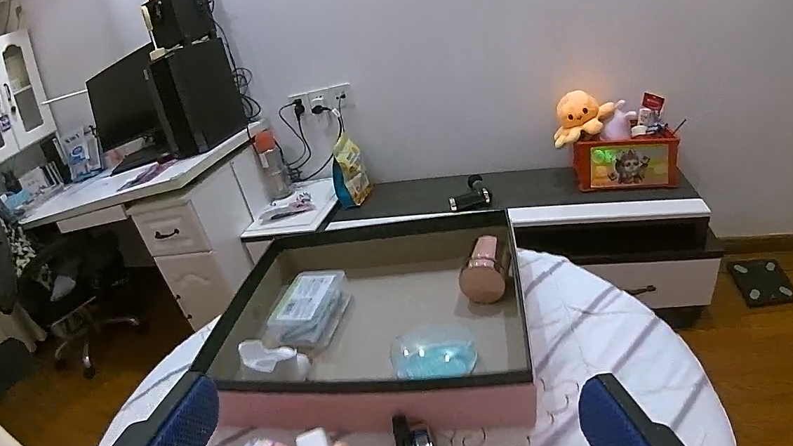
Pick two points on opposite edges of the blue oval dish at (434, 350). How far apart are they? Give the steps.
Real size ≈ 7.3 cm
Edge pixels: (390, 356), (477, 350)
Size in pixels = √((477 − 390)² + (356 − 350)²) = 87 px
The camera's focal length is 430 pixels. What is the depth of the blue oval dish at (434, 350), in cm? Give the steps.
Depth = focal length × real size / size in pixels = 430 × 7.3 / 87 = 36.1 cm
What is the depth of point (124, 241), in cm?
211.1
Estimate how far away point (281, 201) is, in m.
1.517
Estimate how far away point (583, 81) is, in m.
1.225
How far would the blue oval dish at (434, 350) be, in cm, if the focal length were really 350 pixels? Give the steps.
Depth = focal length × real size / size in pixels = 350 × 7.3 / 87 = 29.4 cm
